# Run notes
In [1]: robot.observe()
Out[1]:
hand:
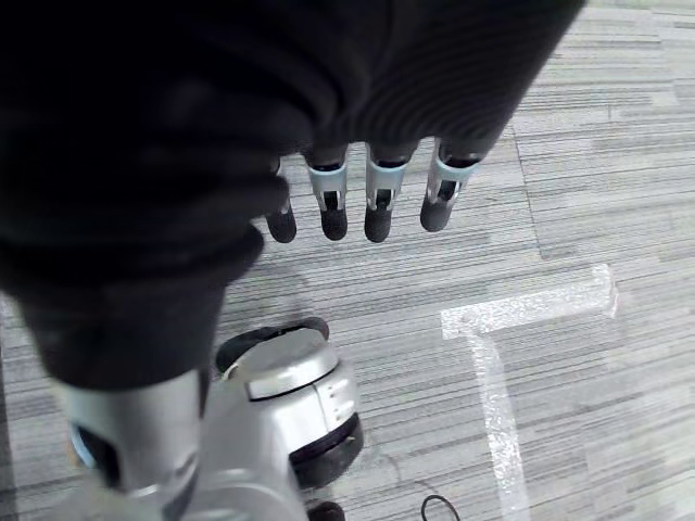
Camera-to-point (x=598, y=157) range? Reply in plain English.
Seen from the camera, point (x=598, y=157) lies at a depth of 687mm.
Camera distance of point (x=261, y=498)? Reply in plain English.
The camera's distance to point (x=261, y=498) comes out to 161mm.
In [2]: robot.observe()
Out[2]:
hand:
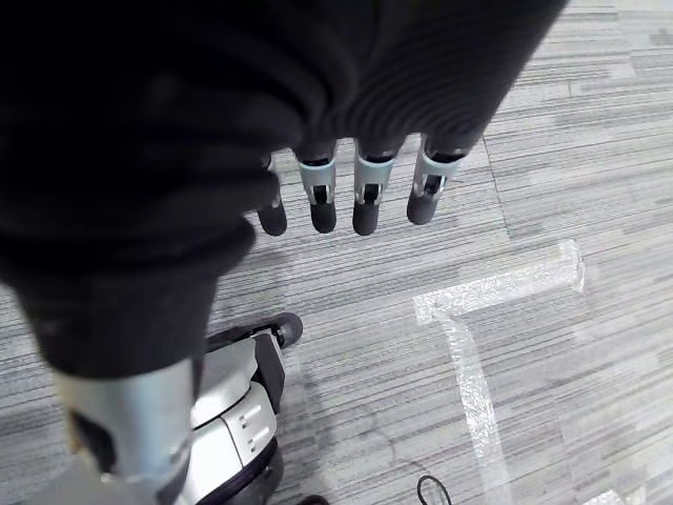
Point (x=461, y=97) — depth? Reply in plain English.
The camera is separated from point (x=461, y=97) by 72mm.
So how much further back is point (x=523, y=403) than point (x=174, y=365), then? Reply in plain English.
Taking point (x=174, y=365) as the reference, point (x=523, y=403) is farther away by 505mm.
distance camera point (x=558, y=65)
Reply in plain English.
Point (x=558, y=65) has a depth from the camera of 683mm.
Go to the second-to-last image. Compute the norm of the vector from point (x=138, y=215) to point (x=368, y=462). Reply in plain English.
From point (x=138, y=215) to point (x=368, y=462) it is 600mm.
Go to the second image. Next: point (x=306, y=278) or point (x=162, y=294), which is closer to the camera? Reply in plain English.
Of point (x=306, y=278) and point (x=162, y=294), the lower depth value goes to point (x=162, y=294).
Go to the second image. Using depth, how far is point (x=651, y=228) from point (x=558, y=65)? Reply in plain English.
Point (x=558, y=65) lies at a distance from point (x=651, y=228) of about 393mm.
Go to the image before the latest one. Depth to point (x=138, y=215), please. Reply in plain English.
The distance from the camera to point (x=138, y=215) is 70mm.
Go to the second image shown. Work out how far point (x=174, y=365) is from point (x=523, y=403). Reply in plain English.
From point (x=174, y=365) to point (x=523, y=403) it is 695mm.
